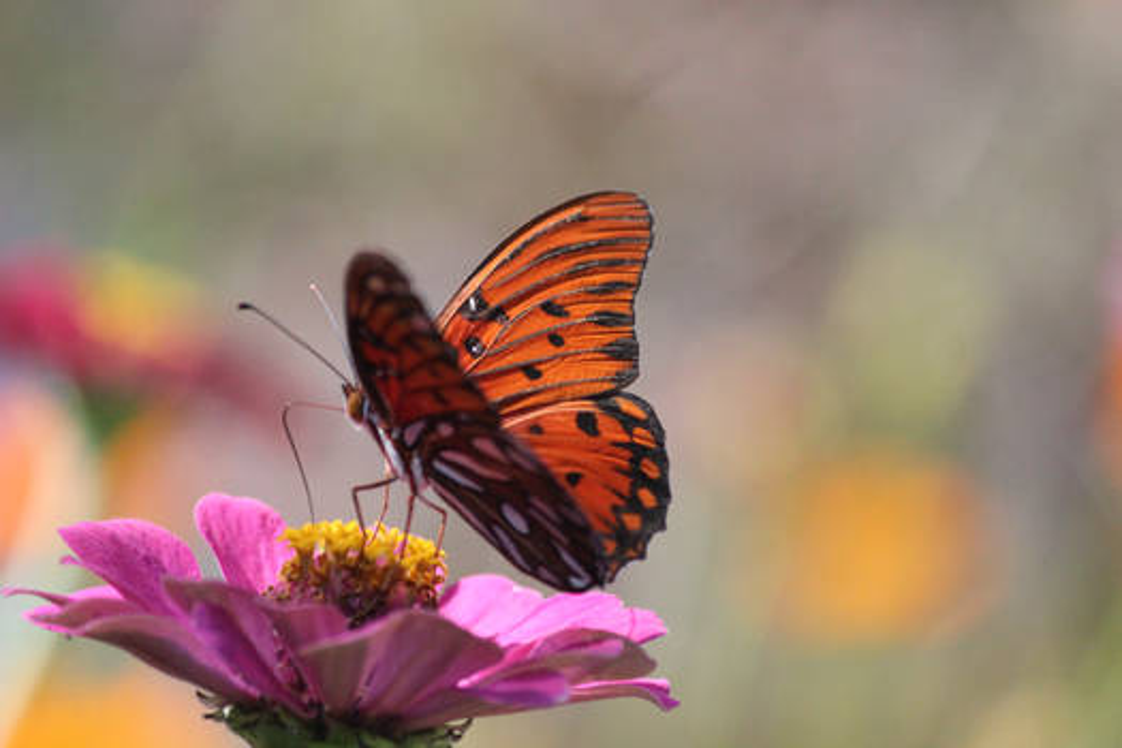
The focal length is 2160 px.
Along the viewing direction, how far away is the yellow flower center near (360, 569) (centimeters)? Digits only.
25.4
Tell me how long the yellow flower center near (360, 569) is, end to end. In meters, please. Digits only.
0.019
